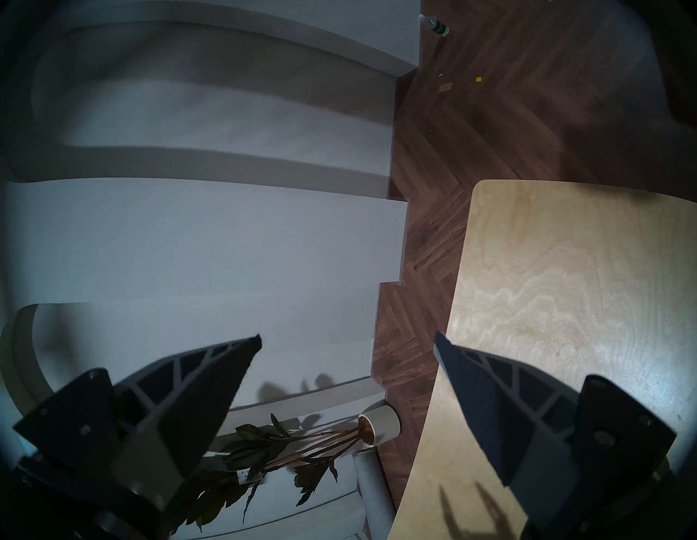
the spot at pixel (360, 228) distance to camera (feet):
4.7
the spot at pixel (257, 104) camera range (feet):
4.0
est. distance the spot at pixel (257, 104) to the spot at pixel (268, 54) (feet):
0.9
the spot at pixel (361, 211) distance from viewpoint (feet):
4.7
lens-to-spot at pixel (236, 254) distance (feet):
3.8
the spot at pixel (219, 208) depth (feet):
3.6
straight-line distance the spot at pixel (360, 228) to the spot at pixel (236, 254) (feet):
2.2
